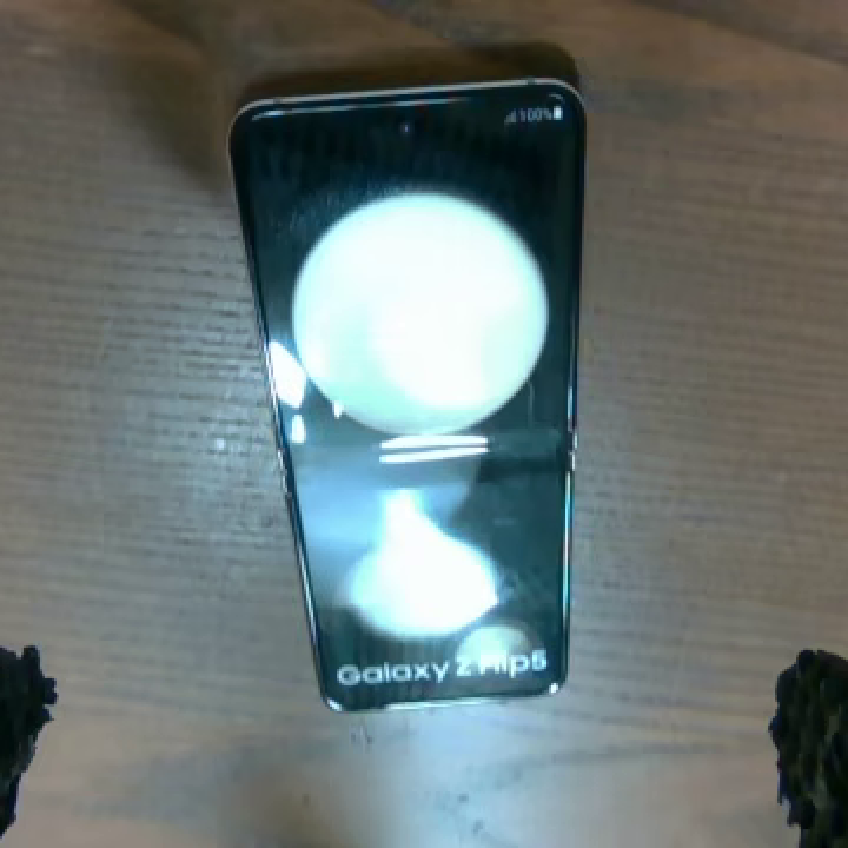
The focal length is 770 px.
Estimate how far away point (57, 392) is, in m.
0.179
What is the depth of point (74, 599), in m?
0.206
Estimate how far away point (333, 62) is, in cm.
15.1
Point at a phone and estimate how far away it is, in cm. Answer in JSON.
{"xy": [408, 184], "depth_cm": 15.4}
